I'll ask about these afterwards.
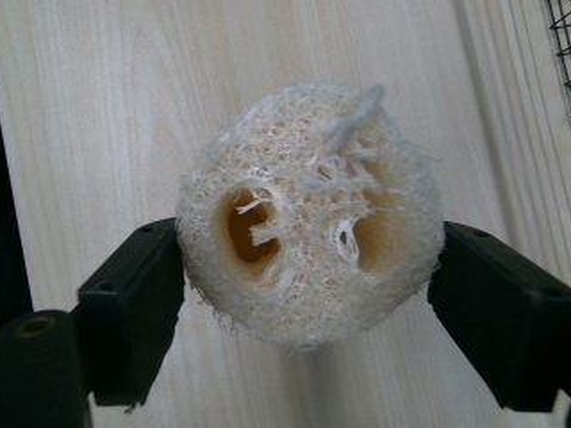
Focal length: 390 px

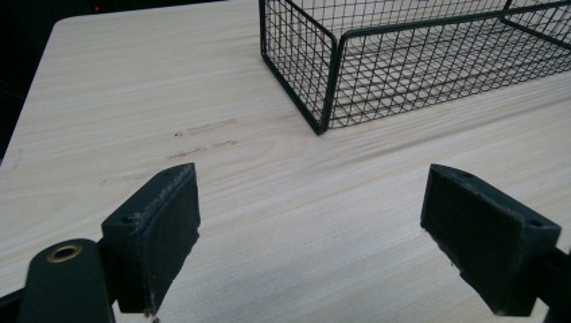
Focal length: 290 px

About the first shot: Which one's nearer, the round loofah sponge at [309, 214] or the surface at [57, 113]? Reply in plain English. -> For the round loofah sponge at [309, 214] versus the surface at [57, 113], closer to the camera is the round loofah sponge at [309, 214].
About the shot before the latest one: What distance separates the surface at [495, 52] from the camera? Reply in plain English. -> In camera coordinates, the surface at [495, 52] has a depth of 6.8 inches.
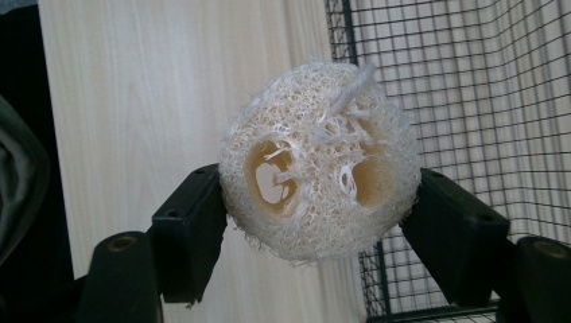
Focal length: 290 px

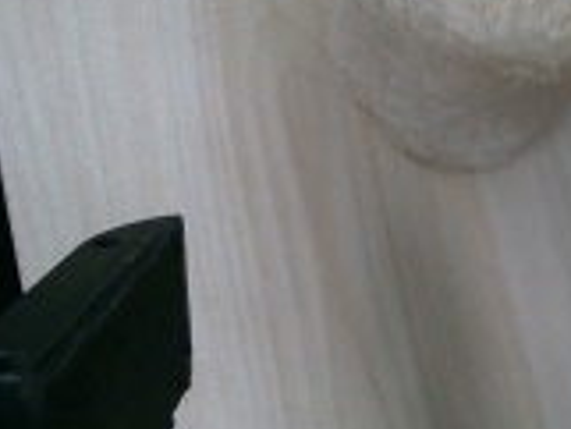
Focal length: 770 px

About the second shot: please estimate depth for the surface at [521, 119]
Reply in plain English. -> Along the camera's viewing axis, the surface at [521, 119] is 10.1 inches out.
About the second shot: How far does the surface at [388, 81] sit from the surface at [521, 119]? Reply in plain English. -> A string stretched from the surface at [521, 119] to the surface at [388, 81] would measure 4.7 inches.
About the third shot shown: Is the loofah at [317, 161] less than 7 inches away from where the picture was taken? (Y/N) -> Y.
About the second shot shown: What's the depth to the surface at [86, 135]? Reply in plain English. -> The camera sees the surface at [86, 135] at a depth of 9.3 inches.
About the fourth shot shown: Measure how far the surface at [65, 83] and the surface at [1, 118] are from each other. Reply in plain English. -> The straight-line distance between the surface at [65, 83] and the surface at [1, 118] is 0.6 inches.
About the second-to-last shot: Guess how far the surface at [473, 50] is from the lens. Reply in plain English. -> Relative to the camera, the surface at [473, 50] sits at a depth of 9.9 inches.
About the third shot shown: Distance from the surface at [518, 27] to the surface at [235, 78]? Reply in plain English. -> The vector from the surface at [235, 78] to the surface at [518, 27] has a length of 9.7 inches.
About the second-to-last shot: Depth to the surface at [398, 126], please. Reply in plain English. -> Looking through the camera, the surface at [398, 126] is about 3.3 inches away.
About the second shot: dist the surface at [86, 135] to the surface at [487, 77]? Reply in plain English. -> The direct distance between the surface at [86, 135] and the surface at [487, 77] works out to 15.3 inches.
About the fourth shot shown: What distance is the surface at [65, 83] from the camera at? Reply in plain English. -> Seen from the camera, the surface at [65, 83] lies at a depth of 7.4 inches.
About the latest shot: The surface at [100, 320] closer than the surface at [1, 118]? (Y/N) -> Y.
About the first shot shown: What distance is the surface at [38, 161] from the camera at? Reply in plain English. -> The distance from the camera to the surface at [38, 161] is 6.4 inches.
